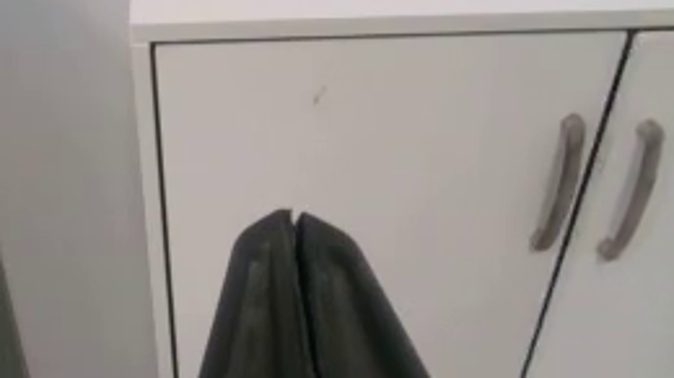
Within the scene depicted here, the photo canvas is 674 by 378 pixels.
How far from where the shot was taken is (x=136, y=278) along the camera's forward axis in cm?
75.4

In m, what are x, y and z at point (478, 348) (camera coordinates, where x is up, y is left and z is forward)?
(-0.096, -0.082, 0.525)

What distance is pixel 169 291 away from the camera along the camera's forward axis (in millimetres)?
466

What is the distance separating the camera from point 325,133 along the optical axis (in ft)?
1.373

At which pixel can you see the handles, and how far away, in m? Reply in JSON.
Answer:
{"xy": [561, 185], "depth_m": 0.458}

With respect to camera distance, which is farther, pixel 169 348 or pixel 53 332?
pixel 53 332

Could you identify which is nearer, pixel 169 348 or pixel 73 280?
pixel 169 348

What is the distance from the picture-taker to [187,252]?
1.470 feet

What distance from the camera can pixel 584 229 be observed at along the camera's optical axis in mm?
479

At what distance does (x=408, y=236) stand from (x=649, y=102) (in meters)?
0.130

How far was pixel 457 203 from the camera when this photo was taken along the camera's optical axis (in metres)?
0.457

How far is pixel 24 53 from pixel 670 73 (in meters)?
0.429

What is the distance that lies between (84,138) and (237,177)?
0.290 meters

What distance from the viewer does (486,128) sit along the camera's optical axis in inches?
17.02

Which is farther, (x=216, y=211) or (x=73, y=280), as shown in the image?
(x=73, y=280)

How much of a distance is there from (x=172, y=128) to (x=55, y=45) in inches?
10.51

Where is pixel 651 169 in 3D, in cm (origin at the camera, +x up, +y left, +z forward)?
(0.8, -15.4, 45.6)

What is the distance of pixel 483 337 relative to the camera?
521 millimetres
